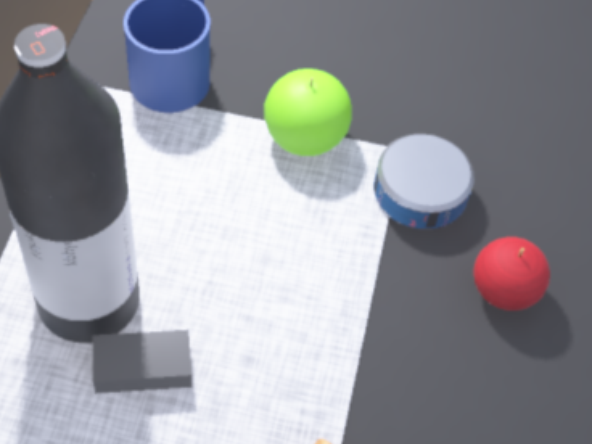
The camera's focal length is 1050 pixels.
What is the depth value of the bottle at pixel (66, 190)?
Answer:
The depth is 0.679 meters.
Distance of the block at pixel (142, 361) from the lens?
Answer:
Close to 0.828 meters.
I'd like the distance from the camera to the mug at pixel (168, 31).
Answer:
1.011 meters.
Please tell me the depth of the can at pixel (423, 180) as seen from the camera.
Answer:
0.929 meters from the camera.
I'm trying to figure out if the spot at pixel (169, 111) or the spot at pixel (168, 356) is closer to the camera. Which?
Answer:
It's the spot at pixel (168, 356).
